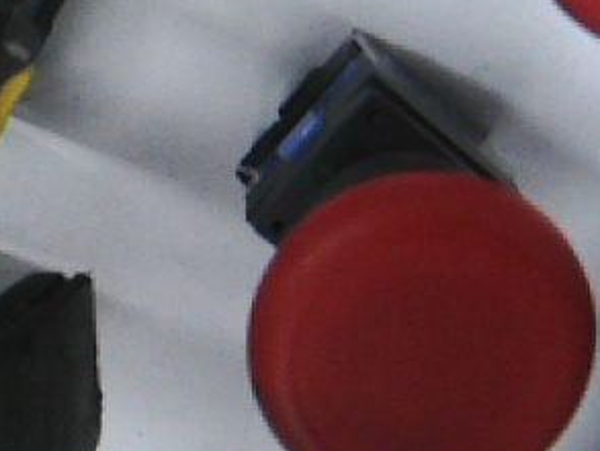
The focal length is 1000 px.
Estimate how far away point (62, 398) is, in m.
0.104
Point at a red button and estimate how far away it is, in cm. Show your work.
Position in the image: (424, 320)
Opposite edges: (250, 338), (592, 338)
Span in pixels = 592 − 250 = 342 px
Physical span ≈ 3.7 cm
Depth = focal length × physical span ÷ span in pixels = 1000 × 3.7 ÷ 342 = 10.8 cm
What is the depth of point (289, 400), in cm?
10.8
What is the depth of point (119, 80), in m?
0.174
